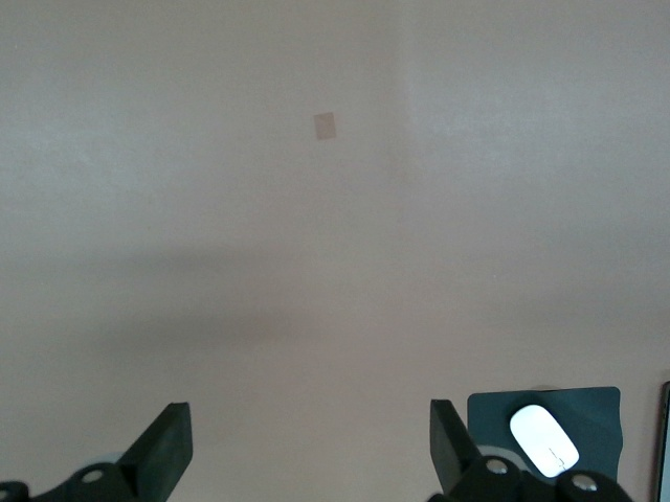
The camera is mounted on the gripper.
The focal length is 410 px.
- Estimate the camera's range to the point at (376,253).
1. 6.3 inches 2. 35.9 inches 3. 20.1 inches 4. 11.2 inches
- 3.
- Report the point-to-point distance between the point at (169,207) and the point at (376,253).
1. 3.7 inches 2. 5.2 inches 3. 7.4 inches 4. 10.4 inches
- 4.
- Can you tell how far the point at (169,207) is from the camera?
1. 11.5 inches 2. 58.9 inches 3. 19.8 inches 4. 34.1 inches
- 3.
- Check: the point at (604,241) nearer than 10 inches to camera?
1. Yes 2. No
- 2.
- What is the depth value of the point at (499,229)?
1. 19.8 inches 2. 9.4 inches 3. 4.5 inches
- 1.
